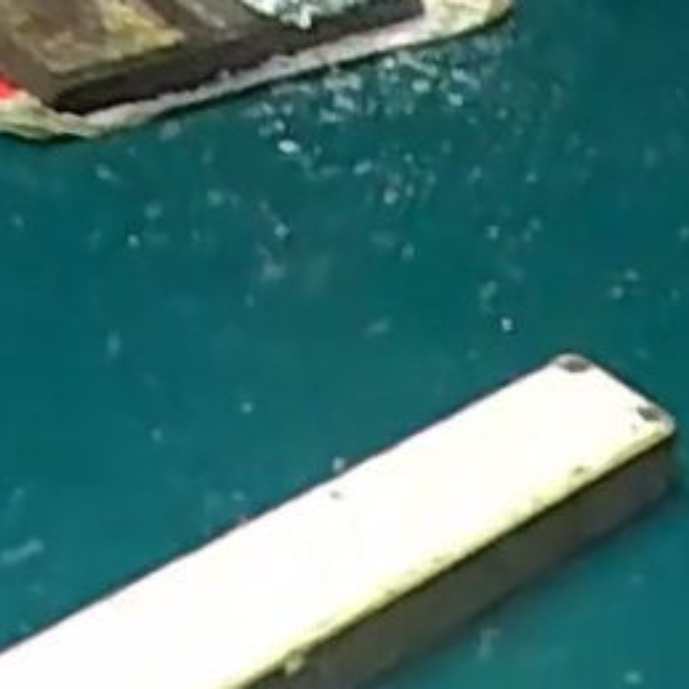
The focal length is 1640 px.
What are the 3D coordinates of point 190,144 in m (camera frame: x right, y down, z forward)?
(-0.036, -0.046, 0.391)

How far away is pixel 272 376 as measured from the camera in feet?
1.056

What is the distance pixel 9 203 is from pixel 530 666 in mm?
169

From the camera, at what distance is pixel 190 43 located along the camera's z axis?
0.406 metres

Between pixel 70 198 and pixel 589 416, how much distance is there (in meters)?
0.141

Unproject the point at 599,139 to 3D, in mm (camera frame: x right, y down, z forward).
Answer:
(62, -50, 398)

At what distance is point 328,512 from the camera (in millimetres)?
268

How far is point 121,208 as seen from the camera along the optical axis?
1.214ft

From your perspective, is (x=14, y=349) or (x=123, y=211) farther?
(x=123, y=211)

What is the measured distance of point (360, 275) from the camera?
356 millimetres

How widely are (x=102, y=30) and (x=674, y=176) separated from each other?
14.3cm

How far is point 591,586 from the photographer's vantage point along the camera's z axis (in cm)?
27.8

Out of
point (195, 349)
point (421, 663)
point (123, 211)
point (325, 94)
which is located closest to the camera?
point (421, 663)

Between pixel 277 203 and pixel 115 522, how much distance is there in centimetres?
10.9

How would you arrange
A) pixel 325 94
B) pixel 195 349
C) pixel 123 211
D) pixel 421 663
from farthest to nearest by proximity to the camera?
1. pixel 325 94
2. pixel 123 211
3. pixel 195 349
4. pixel 421 663

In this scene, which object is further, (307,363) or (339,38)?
(339,38)

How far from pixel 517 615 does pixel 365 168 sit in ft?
0.481

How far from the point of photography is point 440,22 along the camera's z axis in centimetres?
44.8

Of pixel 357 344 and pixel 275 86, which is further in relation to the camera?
pixel 275 86

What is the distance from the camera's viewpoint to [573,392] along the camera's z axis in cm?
29.5

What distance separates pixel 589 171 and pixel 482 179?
27 mm

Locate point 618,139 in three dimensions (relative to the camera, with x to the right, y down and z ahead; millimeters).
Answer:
(66, -50, 397)

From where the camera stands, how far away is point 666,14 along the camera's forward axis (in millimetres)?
449
